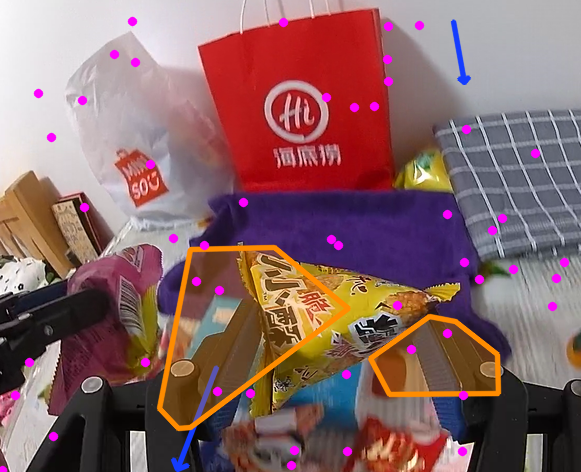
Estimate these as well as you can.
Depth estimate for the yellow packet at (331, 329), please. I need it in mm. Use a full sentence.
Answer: Looking through the camera, the yellow packet at (331, 329) is about 101 mm away.
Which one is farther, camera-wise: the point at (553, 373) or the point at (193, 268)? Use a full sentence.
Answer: From the camera's viewpoint, the farther of the point at (553, 373) and the point at (193, 268) is the point at (193, 268).
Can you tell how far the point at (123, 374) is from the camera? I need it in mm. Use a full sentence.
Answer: The point at (123, 374) appears at a camera distance of 149 mm.
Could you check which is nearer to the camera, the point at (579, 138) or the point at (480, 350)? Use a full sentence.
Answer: From the camera's viewpoint, the closer of the point at (579, 138) and the point at (480, 350) is the point at (480, 350).
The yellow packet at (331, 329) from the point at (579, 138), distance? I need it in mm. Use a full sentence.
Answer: Measured in 3D, the distance from the yellow packet at (331, 329) to the point at (579, 138) is 506 mm.
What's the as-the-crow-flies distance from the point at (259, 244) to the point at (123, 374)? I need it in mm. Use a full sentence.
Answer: The Euclidean distance from the point at (259, 244) to the point at (123, 374) measures 305 mm.
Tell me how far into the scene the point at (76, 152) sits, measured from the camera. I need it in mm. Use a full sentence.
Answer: Relative to the camera, the point at (76, 152) sits at a depth of 681 mm.
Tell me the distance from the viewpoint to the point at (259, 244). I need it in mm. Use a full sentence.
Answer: From the lens, the point at (259, 244) is about 442 mm away.
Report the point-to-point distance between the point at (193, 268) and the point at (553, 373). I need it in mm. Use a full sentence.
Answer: From the point at (193, 268) to the point at (553, 373) it is 414 mm.
